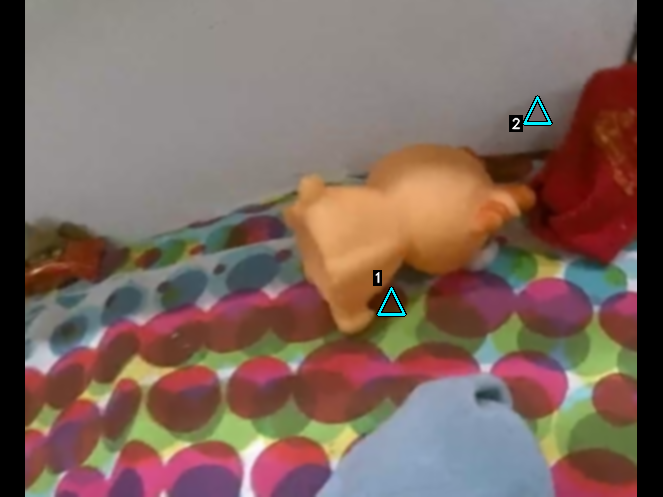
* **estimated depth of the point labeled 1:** 17.9 cm
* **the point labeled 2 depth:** 21.4 cm
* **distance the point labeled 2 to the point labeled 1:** 11.8 cm
